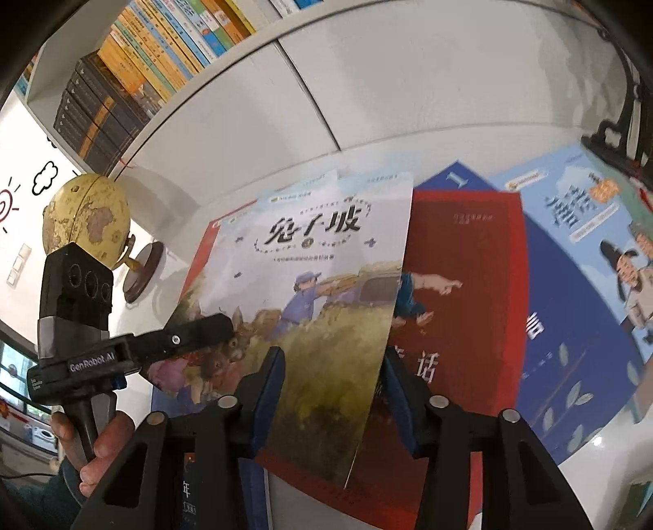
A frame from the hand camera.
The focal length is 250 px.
The range from the camera to point (414,447) is 6.2 centimetres.
Of the two, point (368,134) and point (347,462), the farther is point (368,134).
Relative to the camera, point (205,383) sits at a depth of 13.0 centimetres.
The z-distance from the camera to point (463,203) is 15.5 centimetres.
The distance from the camera to point (370,428) is 11.6 centimetres.
